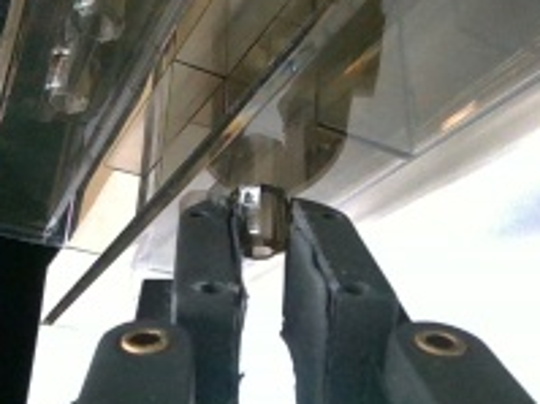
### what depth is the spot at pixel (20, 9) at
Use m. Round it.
0.11 metres.

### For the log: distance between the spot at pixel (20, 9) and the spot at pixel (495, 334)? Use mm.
113 millimetres.

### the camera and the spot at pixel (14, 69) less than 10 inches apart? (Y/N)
Y.

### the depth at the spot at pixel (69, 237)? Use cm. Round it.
21 centimetres.

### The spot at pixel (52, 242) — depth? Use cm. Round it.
21 centimetres.

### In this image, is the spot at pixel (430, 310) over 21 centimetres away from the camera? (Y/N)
N.

